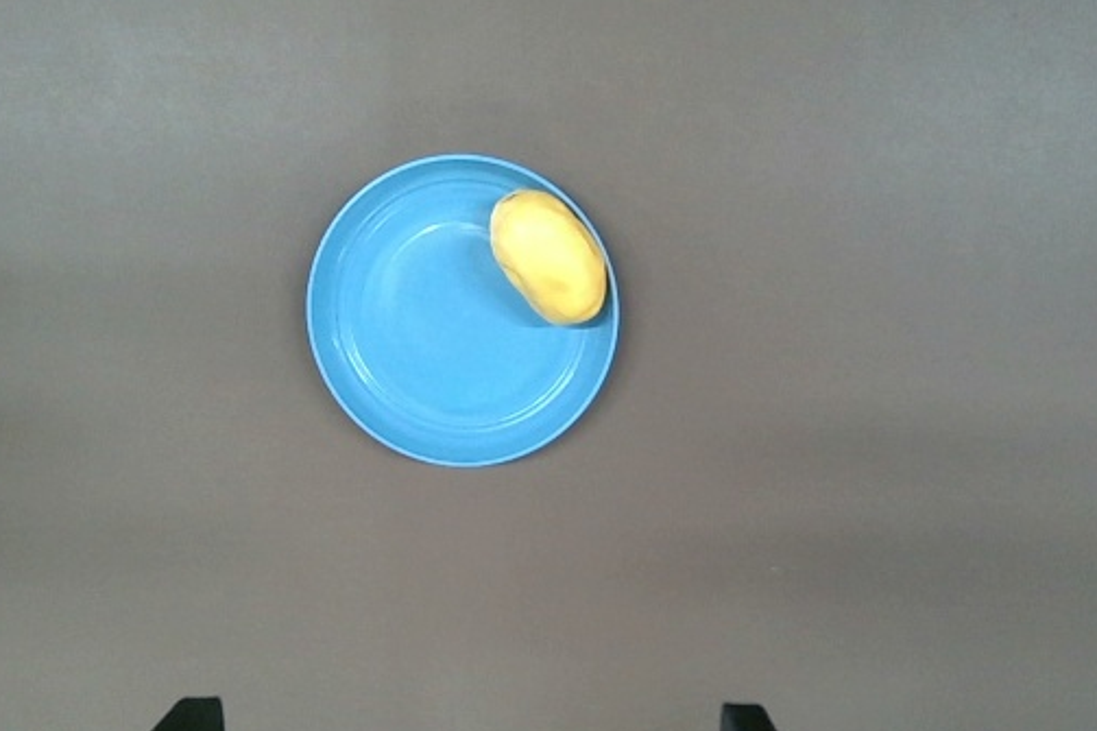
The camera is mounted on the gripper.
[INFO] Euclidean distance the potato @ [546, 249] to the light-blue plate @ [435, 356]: 0.116 meters.
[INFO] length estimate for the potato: 0.089 meters.
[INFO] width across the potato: 0.054 meters.
